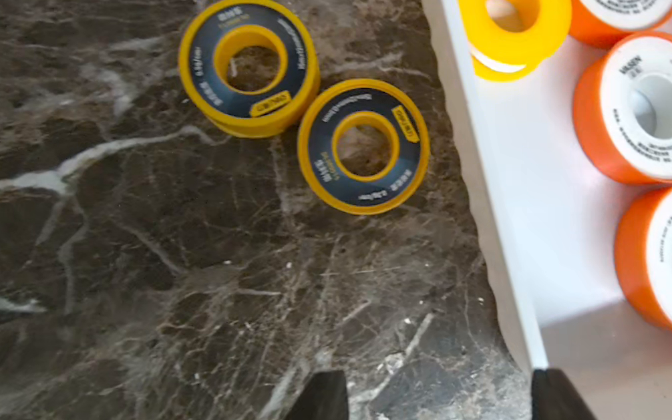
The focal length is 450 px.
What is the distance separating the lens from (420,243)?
0.211 metres

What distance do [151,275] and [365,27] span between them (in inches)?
5.42

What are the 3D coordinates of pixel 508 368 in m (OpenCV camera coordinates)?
(0.081, 0.069, 0.209)

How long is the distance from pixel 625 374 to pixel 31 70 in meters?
0.290

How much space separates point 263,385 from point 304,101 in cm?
11.2

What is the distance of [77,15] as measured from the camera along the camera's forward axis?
0.708 ft

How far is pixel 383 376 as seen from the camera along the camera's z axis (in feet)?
0.689

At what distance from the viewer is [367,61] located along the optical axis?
8.45 inches

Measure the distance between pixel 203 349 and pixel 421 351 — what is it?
91mm

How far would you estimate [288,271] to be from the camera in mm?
212

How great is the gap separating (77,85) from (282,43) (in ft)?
0.288

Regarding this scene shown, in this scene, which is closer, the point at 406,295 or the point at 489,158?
the point at 489,158

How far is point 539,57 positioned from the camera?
18.5cm

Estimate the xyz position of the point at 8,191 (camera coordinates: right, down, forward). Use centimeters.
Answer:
(-12.6, -1.0, 21.3)

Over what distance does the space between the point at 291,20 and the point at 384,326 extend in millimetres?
133

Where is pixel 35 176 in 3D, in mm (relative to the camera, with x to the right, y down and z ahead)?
(-118, -15, 213)

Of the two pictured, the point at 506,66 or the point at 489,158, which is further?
the point at 506,66

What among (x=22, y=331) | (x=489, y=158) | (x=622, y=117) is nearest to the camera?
(x=489, y=158)

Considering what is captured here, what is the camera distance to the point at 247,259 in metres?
0.212

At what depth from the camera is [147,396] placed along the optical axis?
0.691ft

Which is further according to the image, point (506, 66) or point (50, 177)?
point (50, 177)

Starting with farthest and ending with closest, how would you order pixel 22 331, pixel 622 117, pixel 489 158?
pixel 22 331 → pixel 622 117 → pixel 489 158

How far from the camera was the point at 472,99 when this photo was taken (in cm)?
14.8
